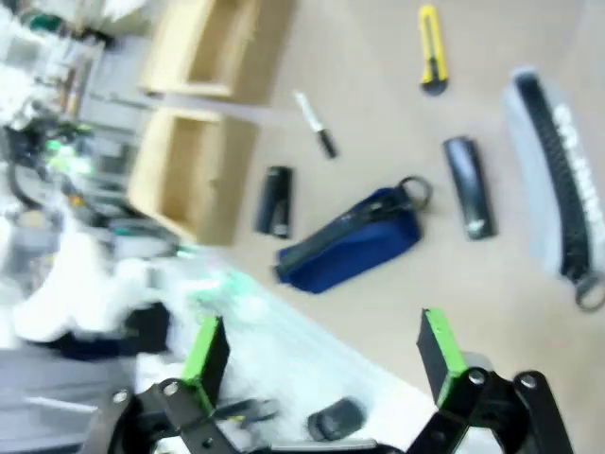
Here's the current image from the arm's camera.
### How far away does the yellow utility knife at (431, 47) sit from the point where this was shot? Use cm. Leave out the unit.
40.3

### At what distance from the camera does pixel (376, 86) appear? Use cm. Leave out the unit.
46.4

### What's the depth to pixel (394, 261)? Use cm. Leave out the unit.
44.6

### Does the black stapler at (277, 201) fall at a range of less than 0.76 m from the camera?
yes

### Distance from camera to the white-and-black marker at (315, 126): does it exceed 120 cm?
no

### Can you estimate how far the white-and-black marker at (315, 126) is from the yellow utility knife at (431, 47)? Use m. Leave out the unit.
0.221

